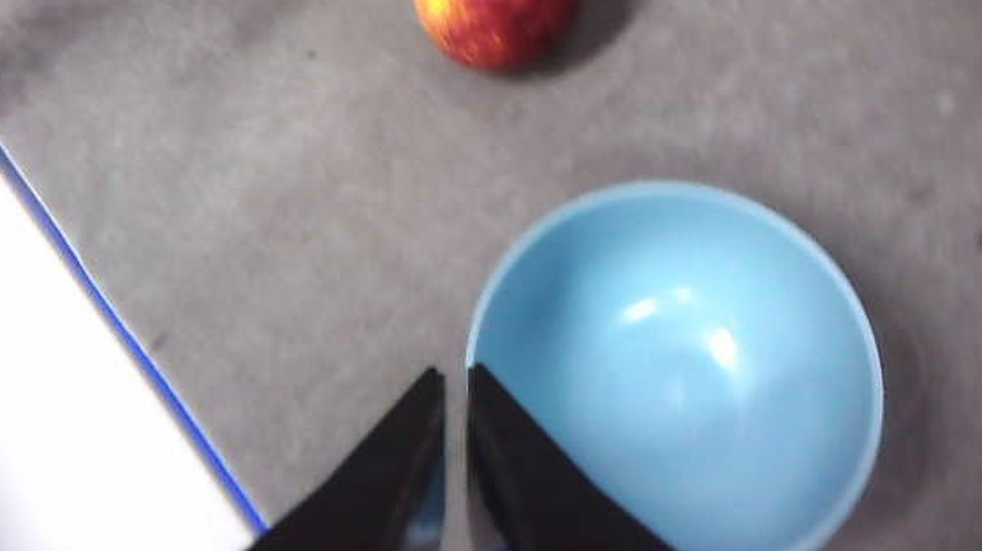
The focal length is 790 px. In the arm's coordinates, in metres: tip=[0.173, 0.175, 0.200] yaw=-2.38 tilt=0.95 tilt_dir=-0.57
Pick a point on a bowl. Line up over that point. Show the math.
Bowl: pixel (671, 326)
Going straight down, the gripper lands at: (619, 549)
Offset right in the image ≈ 0.027 m
Offset up in the image ≈ 0.074 m
Image right, in the arm's axes = (cos(yaw), sin(yaw)) = (cos(-2.38), sin(-2.38)) = (-0.724, -0.690)
Image up, in the arm's axes = (-sin(yaw), cos(yaw)) = (0.690, -0.724)
Move = offset right × image right + offset up × image up = 0.027 × (-0.724, -0.690) + 0.074 × (0.690, -0.724) = (0.032, -0.072) m
Goal = tip + move = (0.173, 0.175) + (0.032, -0.072) = (0.205, 0.103) m
Length of the move = √(0.032² + (-0.072)²) = 0.079 m
Already lined up (within 0.02 m)? 0.079 ≥ 0.02, so no
